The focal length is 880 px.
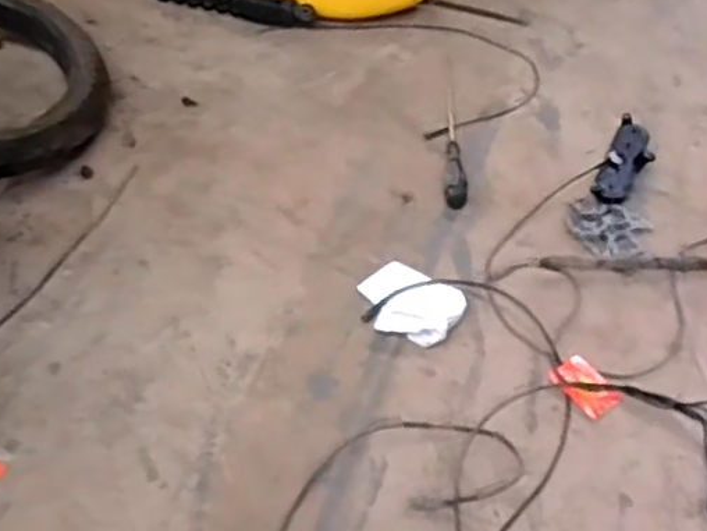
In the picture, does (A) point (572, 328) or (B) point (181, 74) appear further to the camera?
(B) point (181, 74)

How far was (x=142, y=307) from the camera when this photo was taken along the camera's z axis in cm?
95.2

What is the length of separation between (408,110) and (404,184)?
0.460ft

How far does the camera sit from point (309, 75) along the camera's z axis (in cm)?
124.0

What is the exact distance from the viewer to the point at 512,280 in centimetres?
100.1

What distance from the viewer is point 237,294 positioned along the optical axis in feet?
3.205

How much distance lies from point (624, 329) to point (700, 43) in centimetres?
59.4

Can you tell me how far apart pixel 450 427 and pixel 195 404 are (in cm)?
25.6

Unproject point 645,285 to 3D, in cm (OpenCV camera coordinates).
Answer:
(33.8, 2.3, 100.3)

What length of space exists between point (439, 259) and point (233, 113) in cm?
36.1

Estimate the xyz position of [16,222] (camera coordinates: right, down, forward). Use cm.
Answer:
(-39.3, -5.1, 104.4)

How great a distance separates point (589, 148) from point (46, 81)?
74.4cm

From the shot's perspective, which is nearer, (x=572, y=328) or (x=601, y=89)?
(x=572, y=328)

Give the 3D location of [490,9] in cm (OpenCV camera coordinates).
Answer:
(21.5, -40.2, 135.9)

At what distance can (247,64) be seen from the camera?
125.3 cm

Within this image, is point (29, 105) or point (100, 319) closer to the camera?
point (100, 319)

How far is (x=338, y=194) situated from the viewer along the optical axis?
1.078 meters

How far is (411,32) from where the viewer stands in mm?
1300

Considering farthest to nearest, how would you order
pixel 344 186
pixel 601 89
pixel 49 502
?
pixel 601 89, pixel 344 186, pixel 49 502

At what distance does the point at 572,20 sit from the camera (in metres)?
1.337

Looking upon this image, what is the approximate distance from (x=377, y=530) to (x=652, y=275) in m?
0.444

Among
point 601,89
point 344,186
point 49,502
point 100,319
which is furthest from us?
point 601,89

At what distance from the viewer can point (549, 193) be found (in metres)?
1.102
